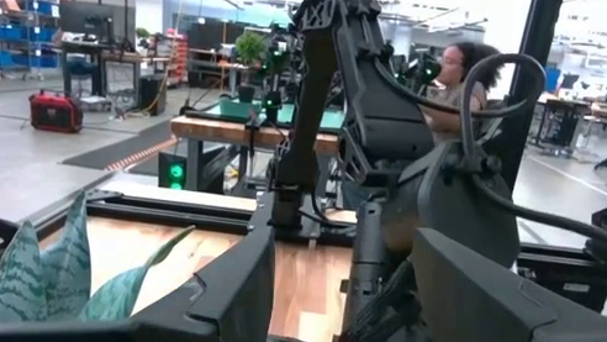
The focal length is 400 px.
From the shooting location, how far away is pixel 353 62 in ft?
1.12

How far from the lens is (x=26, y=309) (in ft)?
0.71

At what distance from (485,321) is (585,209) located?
4106mm

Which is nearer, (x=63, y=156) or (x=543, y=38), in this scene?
(x=543, y=38)

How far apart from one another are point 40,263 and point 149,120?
5325 millimetres

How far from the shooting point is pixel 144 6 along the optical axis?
524.2 cm

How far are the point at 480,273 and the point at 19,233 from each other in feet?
0.78

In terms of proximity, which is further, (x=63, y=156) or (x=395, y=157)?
(x=63, y=156)

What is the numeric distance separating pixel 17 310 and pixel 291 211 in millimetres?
508

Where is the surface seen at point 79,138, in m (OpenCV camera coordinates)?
(-2.293, -0.327, 4.173)

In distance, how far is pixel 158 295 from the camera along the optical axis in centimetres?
52.2

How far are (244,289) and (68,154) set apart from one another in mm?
4168

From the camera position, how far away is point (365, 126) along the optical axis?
304 mm

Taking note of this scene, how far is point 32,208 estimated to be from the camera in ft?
8.55

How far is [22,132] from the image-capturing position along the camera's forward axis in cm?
421.4

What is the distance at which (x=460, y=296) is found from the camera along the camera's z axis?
7.7 centimetres

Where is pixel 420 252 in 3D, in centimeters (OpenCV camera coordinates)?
(3.0, 2.1, 9.9)

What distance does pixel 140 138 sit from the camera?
4.39m

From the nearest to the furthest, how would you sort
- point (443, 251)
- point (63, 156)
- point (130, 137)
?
point (443, 251), point (63, 156), point (130, 137)

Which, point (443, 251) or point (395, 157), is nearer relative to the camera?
point (443, 251)

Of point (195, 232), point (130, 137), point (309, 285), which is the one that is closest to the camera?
point (309, 285)

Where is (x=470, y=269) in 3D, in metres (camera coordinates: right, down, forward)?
(0.033, 0.019, 0.077)

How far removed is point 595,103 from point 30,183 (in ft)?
19.21
